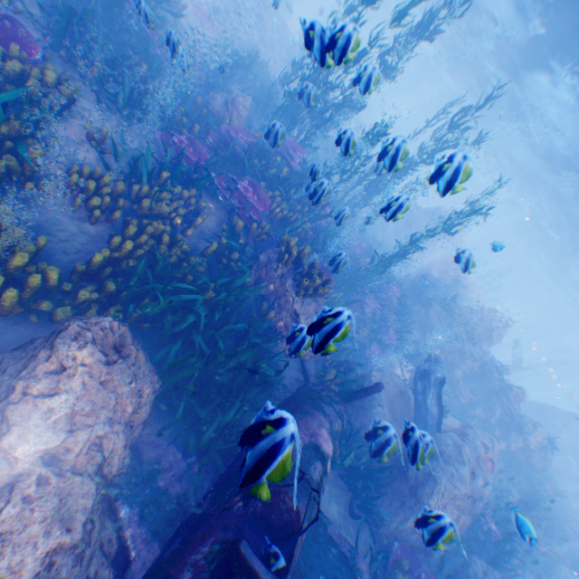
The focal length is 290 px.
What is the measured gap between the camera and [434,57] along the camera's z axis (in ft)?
105

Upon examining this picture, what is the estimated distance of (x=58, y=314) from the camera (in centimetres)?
370

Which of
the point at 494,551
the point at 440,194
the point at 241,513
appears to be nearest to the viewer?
the point at 241,513

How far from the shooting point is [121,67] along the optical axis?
711 cm

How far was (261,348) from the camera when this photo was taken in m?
6.27

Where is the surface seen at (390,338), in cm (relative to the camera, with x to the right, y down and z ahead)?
(468, 229, 1344)

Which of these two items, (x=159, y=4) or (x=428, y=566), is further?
(x=159, y=4)

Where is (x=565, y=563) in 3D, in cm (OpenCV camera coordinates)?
(1105, 1094, 1158)

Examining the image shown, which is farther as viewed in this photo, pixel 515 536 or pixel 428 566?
pixel 515 536

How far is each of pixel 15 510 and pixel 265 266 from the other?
5.92 meters

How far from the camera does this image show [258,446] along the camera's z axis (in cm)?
253

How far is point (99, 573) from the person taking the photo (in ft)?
8.78

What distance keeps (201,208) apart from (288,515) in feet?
20.5

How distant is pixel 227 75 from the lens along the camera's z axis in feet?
45.1

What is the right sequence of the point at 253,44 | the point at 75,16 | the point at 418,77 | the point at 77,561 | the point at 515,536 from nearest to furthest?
1. the point at 77,561
2. the point at 75,16
3. the point at 515,536
4. the point at 253,44
5. the point at 418,77

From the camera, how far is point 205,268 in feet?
20.5

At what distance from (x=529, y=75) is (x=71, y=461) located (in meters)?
26.7

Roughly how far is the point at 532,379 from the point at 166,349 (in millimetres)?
64893

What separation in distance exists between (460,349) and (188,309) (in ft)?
50.2

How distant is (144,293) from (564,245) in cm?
4070

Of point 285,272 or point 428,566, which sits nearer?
point 285,272

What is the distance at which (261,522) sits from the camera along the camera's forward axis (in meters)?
3.84

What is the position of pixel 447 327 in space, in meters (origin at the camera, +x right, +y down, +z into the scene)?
(8.96, 2.18, 16.44)
